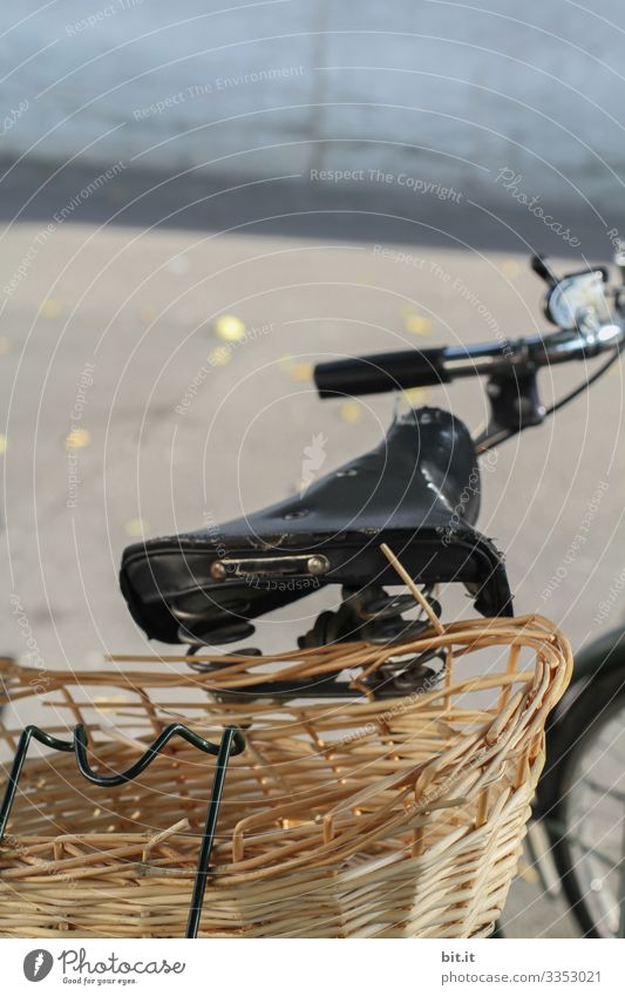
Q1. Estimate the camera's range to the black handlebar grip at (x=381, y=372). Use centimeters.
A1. Around 125 cm.

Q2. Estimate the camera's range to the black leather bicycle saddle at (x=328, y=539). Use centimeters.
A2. Around 116 cm.

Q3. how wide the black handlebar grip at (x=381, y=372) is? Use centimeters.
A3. Around 3 cm.

